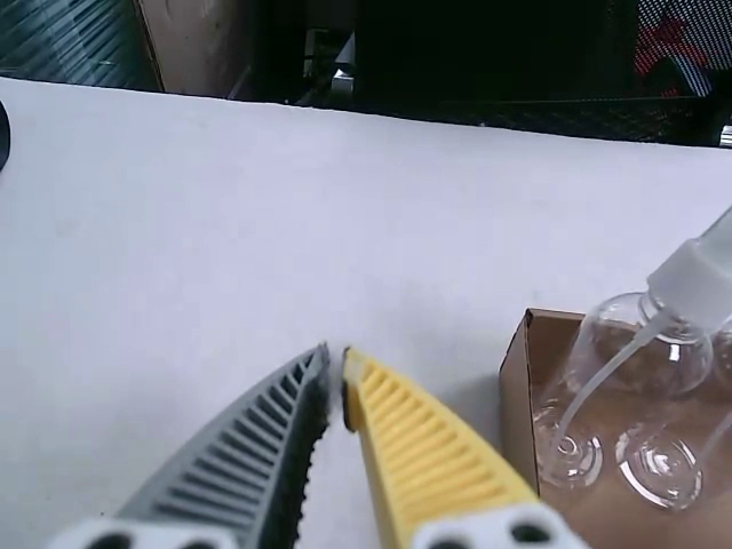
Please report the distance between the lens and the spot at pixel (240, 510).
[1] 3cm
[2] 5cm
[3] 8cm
[3]
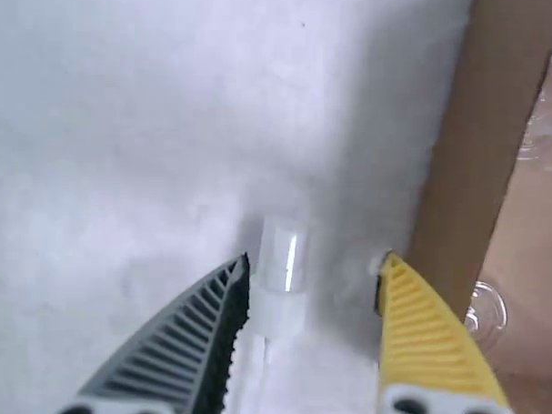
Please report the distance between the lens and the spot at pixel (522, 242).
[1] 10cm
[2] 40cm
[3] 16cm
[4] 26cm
[3]
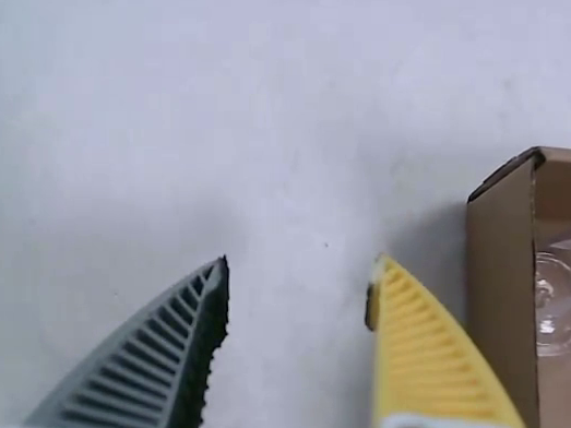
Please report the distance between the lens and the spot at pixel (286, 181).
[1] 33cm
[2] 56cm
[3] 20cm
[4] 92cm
[3]
